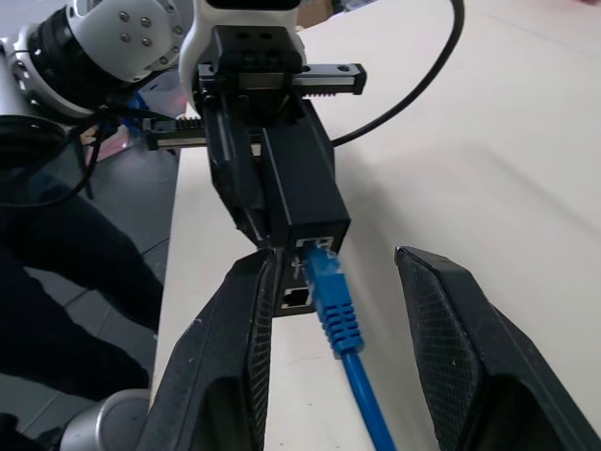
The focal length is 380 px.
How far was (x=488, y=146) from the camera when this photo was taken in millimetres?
274

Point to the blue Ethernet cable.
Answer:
(334, 302)

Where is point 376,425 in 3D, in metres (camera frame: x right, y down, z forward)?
(0.019, 0.049, 0.092)

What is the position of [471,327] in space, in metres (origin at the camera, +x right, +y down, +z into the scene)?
(0.029, 0.017, 0.064)

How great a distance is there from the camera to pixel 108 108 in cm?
25.1

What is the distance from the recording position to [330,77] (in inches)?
6.58

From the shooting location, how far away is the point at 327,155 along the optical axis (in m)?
0.136

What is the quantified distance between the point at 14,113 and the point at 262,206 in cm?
20.3

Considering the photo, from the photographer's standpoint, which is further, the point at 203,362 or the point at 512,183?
the point at 512,183

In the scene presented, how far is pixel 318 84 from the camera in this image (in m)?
0.166

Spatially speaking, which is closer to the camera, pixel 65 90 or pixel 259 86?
pixel 259 86

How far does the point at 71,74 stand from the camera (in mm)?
220

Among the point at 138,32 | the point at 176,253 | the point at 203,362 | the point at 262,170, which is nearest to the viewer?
the point at 203,362

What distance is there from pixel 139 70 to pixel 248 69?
0.371ft

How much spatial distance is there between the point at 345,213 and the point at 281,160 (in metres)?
0.029

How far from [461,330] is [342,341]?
4.5 centimetres

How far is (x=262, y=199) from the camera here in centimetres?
12.9

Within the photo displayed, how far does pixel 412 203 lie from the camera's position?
10.13 inches
